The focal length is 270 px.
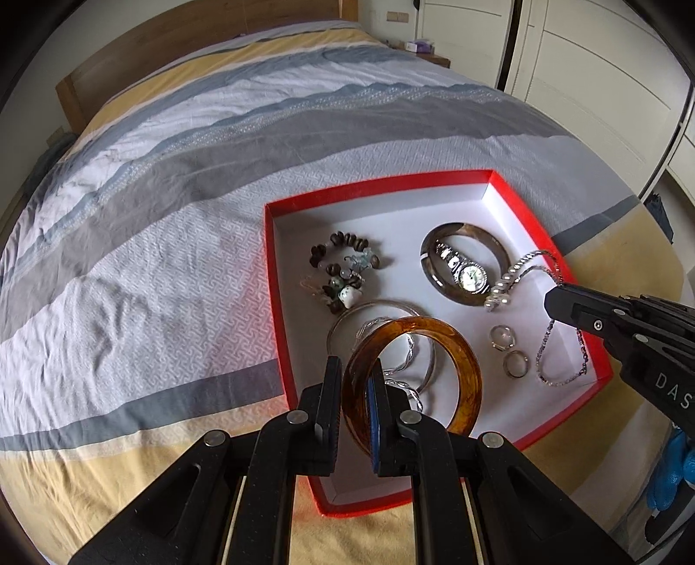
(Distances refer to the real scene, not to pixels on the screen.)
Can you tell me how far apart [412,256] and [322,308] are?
80 millimetres

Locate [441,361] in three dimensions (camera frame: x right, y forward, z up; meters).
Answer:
(0.057, 0.164, -0.043)

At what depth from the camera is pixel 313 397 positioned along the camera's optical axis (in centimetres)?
9.3

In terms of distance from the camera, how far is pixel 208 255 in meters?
0.202

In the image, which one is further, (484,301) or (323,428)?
(484,301)

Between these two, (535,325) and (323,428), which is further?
(535,325)

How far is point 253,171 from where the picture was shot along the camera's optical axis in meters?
0.256

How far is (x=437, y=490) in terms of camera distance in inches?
1.93

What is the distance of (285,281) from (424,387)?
11.5 centimetres

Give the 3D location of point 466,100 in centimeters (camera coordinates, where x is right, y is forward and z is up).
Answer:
(22.4, 39.1, 38.8)

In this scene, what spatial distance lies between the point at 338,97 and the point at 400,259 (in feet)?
1.204

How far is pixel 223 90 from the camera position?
1.566 ft

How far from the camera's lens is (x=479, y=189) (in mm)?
220

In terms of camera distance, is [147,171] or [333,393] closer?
[333,393]

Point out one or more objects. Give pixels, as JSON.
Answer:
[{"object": "silver chain", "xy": [516, 273]}, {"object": "brown bangle", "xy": [467, 271]}, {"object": "beaded bracelet", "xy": [342, 270]}, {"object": "amber bangle", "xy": [464, 360]}]

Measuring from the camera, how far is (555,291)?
11.9 centimetres

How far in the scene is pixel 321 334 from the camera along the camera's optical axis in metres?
0.172

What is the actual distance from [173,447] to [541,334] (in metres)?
0.274
